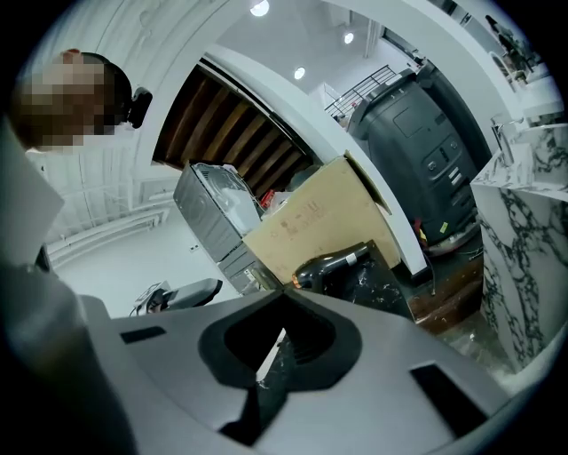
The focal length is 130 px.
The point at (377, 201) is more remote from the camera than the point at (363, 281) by 0.143 meters.
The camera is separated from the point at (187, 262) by 2.259 meters.
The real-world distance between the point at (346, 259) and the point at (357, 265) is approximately 0.039 meters.
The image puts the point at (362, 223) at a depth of 0.402 meters.
